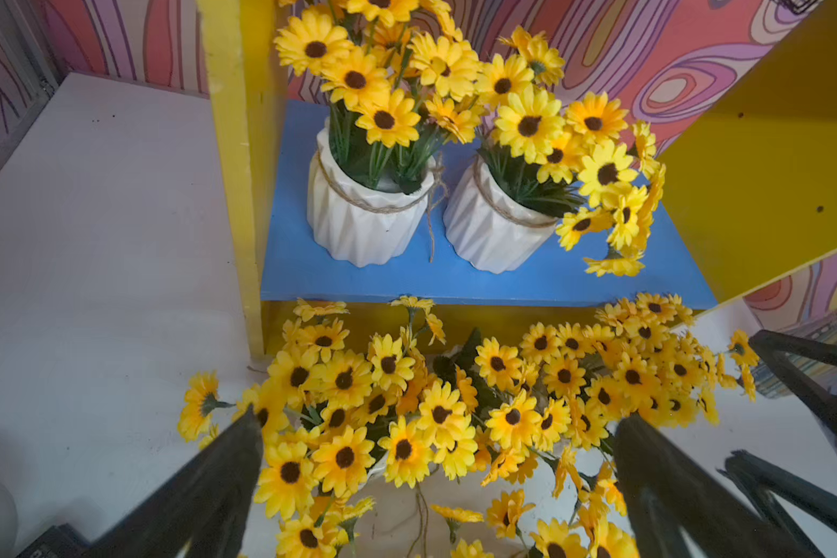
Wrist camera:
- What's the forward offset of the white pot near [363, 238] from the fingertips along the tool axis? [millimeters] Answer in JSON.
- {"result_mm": 162}
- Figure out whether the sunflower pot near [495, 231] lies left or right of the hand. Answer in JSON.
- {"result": "right"}
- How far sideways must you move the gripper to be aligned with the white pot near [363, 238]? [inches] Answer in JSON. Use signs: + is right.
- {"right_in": -2.0}
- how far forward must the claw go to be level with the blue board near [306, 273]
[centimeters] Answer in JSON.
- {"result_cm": 16.4}
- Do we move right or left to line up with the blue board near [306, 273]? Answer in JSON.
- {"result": "left"}
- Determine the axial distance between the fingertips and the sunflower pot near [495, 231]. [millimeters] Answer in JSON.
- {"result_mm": 193}
